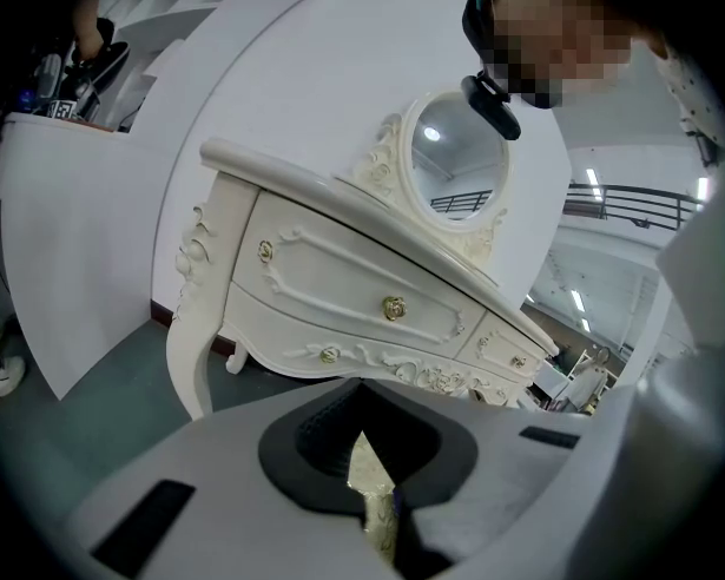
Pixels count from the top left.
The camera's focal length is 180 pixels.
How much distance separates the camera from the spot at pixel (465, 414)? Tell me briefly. The depth of the spot at pixel (465, 414) is 6.4 cm.
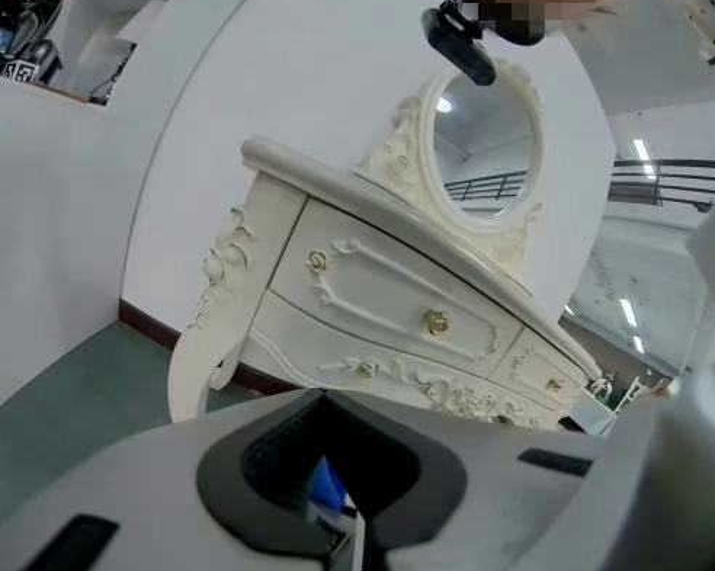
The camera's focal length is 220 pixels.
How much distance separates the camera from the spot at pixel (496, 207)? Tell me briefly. The depth of the spot at pixel (496, 207) is 72.1 cm.
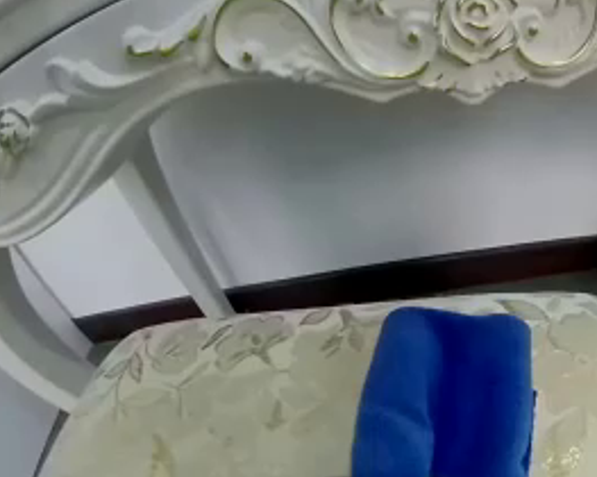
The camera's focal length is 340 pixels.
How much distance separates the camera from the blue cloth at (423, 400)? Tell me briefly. The depth of the blue cloth at (423, 400) is 9.3 cm.
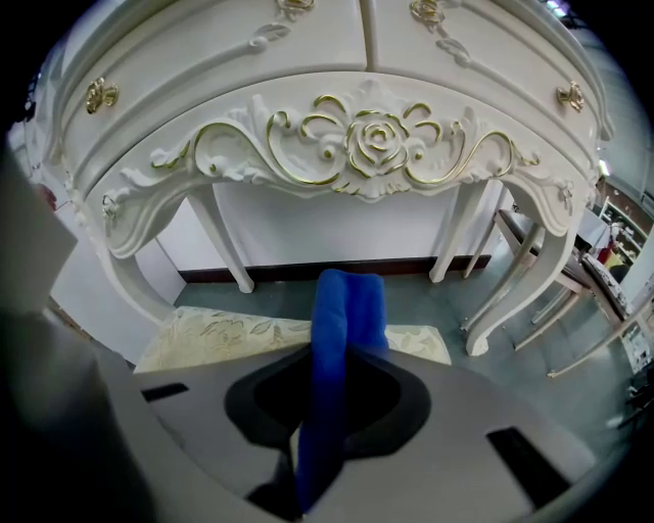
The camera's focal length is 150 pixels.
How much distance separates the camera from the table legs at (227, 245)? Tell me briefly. The depth of the table legs at (227, 245) is 52.2 cm.
